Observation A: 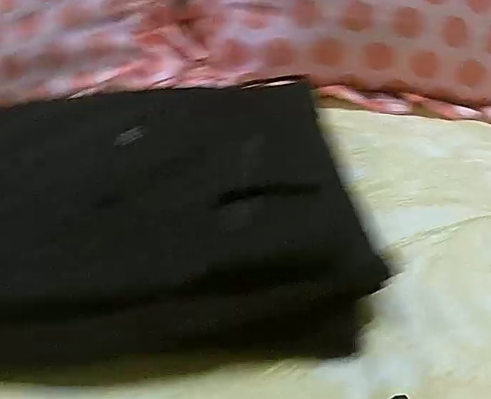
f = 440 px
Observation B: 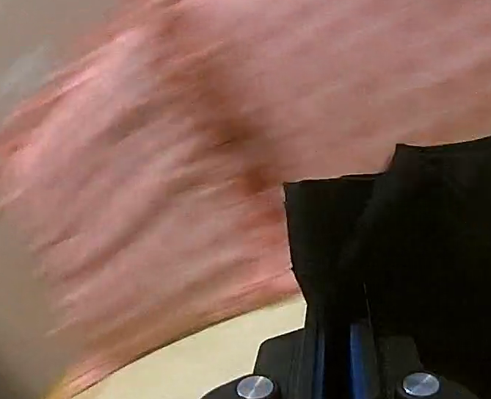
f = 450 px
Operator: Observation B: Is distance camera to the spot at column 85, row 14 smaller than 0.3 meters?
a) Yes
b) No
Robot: b)
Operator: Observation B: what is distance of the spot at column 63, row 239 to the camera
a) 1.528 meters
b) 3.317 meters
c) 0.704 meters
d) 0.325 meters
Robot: c)
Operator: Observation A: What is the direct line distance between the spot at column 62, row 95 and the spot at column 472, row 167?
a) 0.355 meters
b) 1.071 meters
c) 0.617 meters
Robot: a)
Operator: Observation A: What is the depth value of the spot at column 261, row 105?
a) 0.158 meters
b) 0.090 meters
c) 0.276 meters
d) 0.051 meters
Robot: c)
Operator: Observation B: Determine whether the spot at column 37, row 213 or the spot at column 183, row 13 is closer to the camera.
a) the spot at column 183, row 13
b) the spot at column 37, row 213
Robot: a)
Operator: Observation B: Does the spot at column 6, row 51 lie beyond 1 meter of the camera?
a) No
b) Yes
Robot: a)
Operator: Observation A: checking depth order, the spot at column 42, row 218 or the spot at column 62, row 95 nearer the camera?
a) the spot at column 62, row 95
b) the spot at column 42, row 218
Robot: b)
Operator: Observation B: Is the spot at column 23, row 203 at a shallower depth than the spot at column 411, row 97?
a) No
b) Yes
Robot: a)
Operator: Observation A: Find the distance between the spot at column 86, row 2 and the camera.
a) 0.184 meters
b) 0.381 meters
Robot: b)
